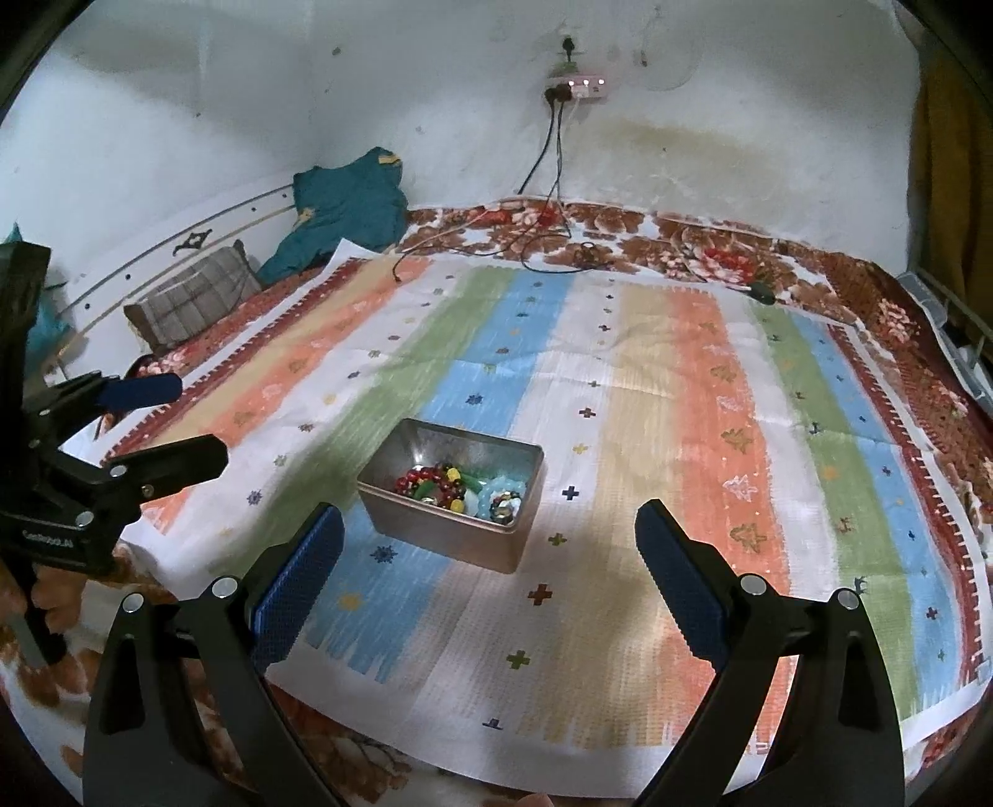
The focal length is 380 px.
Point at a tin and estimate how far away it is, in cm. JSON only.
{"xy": [450, 537], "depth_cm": 29.2}
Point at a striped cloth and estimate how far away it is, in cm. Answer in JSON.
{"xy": [683, 404], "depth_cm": 44.6}
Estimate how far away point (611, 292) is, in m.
0.707
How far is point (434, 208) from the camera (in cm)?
111.5
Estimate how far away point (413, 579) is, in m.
0.293
